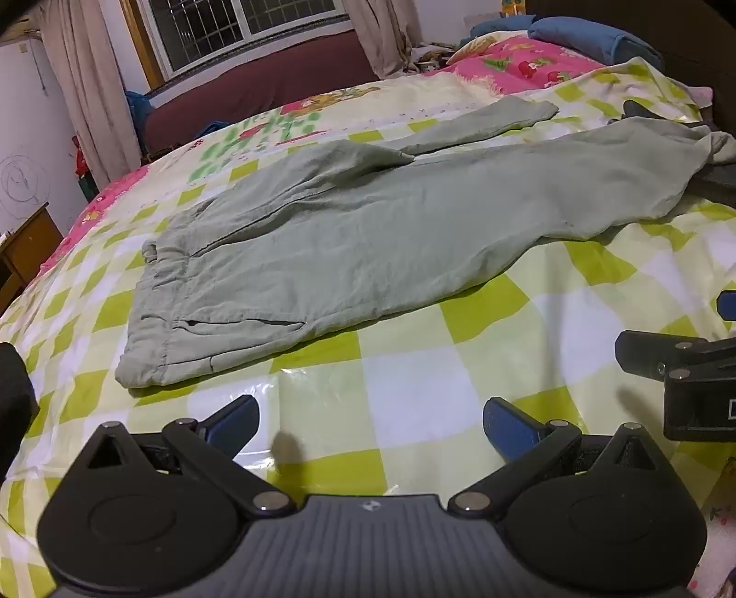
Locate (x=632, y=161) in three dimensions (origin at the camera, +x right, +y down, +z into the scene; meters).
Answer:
(0.291, -0.177, 0.269)

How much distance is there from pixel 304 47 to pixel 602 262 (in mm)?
2233

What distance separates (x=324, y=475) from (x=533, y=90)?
79.9 cm

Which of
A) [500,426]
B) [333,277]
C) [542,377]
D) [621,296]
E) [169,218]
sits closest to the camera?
[500,426]

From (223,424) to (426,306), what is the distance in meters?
0.150

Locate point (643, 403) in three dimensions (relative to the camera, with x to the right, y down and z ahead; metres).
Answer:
(0.145, 0.044, 0.136)

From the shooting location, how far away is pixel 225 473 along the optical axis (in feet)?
0.222

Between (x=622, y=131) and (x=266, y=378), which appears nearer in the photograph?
(x=266, y=378)

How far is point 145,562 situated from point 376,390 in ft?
0.513

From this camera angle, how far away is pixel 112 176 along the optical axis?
173.7 cm

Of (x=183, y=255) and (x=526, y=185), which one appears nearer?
(x=526, y=185)

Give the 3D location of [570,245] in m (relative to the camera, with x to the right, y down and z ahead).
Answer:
(0.152, -0.057, 0.228)

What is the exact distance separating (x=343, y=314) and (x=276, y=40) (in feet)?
7.844

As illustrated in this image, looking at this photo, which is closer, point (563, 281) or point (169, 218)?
point (563, 281)

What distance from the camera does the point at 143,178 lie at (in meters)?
0.889

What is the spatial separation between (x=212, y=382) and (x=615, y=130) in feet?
1.590

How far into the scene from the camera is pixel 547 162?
1.034 feet

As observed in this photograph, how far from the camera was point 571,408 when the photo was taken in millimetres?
148

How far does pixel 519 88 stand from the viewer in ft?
1.918

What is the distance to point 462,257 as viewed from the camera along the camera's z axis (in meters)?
0.241

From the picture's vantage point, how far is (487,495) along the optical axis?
2.42 inches

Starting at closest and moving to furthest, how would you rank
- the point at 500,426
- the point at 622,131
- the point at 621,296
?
the point at 500,426
the point at 621,296
the point at 622,131

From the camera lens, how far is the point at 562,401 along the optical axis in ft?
0.492
